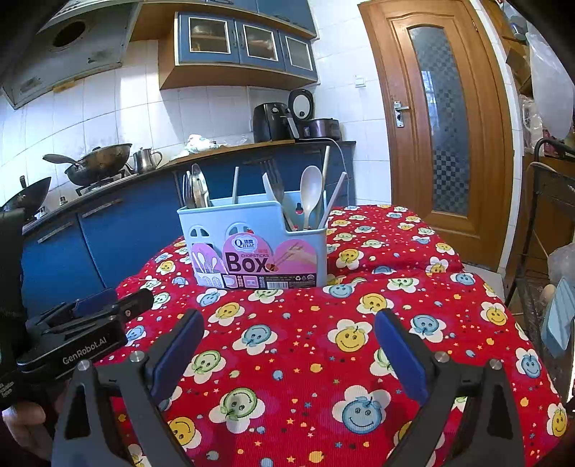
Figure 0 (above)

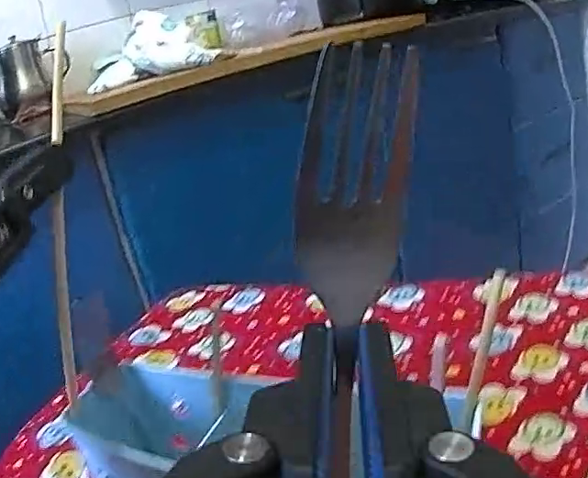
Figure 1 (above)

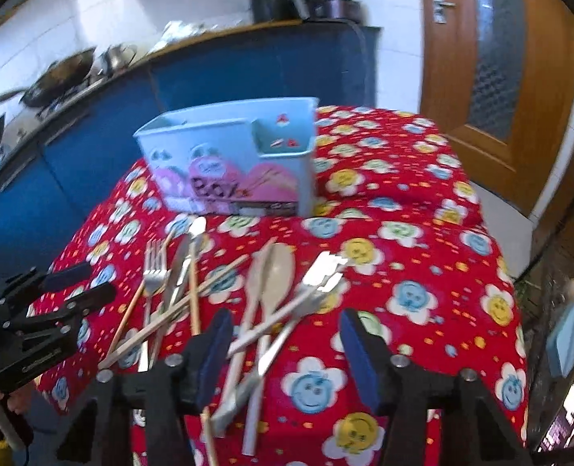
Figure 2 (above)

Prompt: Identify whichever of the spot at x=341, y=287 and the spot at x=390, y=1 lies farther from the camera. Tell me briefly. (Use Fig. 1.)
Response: The spot at x=390, y=1.

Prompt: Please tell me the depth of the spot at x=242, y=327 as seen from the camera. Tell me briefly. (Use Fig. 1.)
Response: It's roughly 20.4 in from the lens.

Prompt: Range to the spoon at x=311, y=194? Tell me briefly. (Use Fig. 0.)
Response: Estimated at 10.7 in.

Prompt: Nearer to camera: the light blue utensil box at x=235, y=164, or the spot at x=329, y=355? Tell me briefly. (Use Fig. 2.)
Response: The spot at x=329, y=355.

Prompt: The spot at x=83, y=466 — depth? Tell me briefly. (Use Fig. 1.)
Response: Approximately 14.7 in.

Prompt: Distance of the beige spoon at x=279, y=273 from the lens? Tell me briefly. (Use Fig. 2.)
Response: About 7.8 in.

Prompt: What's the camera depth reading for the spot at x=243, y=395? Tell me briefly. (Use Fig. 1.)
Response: 10.6 in or so.

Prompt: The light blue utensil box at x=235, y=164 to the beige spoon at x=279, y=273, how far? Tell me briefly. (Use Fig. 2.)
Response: 4.2 in

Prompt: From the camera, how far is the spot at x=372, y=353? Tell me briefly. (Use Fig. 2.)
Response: Maybe 3.1 in.

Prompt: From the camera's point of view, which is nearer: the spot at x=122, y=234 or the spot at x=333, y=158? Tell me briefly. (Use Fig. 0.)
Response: Closer: the spot at x=122, y=234

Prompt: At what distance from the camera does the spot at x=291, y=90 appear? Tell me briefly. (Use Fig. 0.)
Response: Depth: 58.8 in.

